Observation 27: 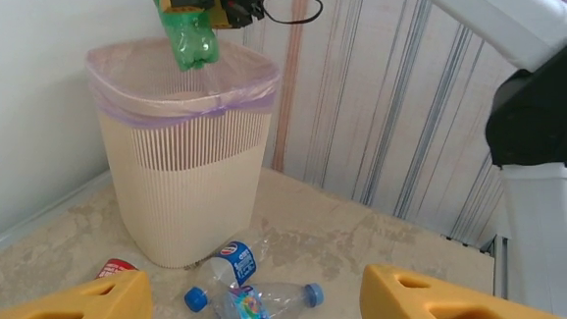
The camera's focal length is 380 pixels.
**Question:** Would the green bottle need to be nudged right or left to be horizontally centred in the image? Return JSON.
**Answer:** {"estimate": "right"}

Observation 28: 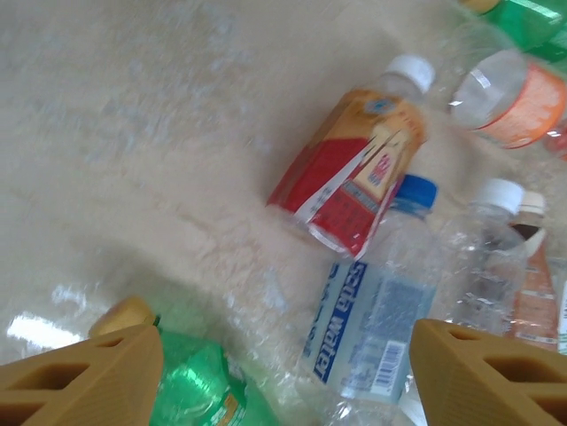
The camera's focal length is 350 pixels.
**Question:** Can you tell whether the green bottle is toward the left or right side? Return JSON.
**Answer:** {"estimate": "right"}

